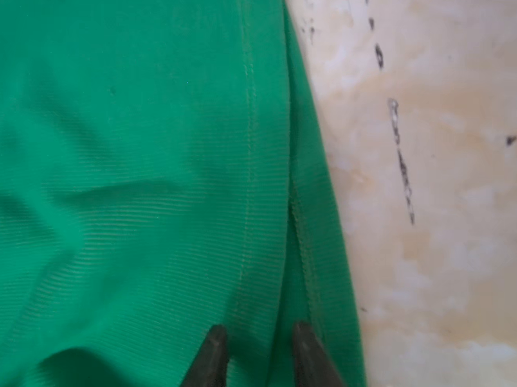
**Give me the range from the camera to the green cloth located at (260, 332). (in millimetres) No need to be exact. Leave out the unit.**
96

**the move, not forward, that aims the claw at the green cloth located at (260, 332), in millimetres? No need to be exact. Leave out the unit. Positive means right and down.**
[2, -3]

